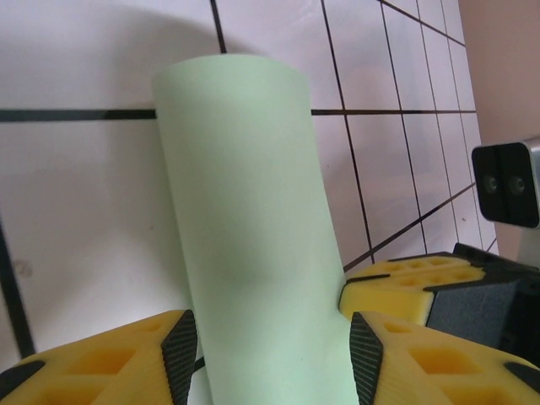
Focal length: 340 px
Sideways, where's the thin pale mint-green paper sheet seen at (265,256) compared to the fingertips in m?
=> Left: 0.003 m.
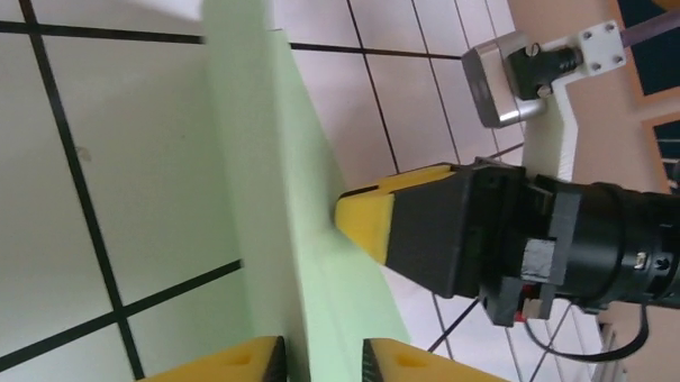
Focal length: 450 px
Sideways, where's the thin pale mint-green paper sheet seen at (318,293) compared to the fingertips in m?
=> Left: 0.002 m.
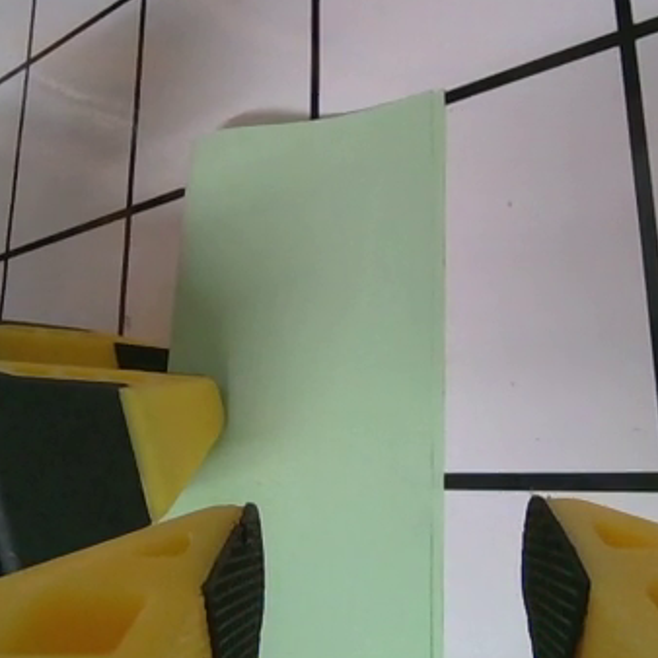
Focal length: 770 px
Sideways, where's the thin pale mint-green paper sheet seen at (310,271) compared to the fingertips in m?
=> Left: 0.022 m.
